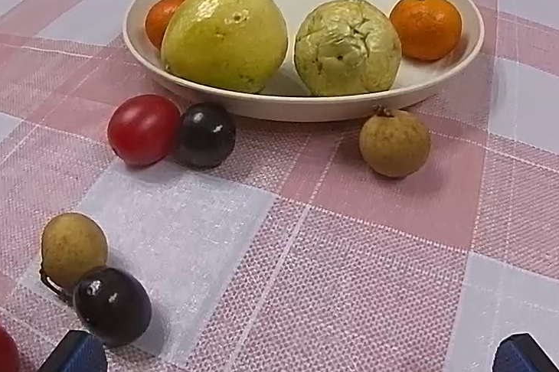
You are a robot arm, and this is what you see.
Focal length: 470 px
left or right: which way should the brown fruit seen at [394, 141] move to be centred horizontally in the shot? Return JSON.
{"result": "left"}
The brown fruit seen at [394, 141]: which way does the red tomato seen at [144, 125] have to move to get there, right or left? Return JSON.
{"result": "right"}
Is the 1 cm finger gap too small to fit the brown fruit seen at [394, 141]? Return JSON.
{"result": true}
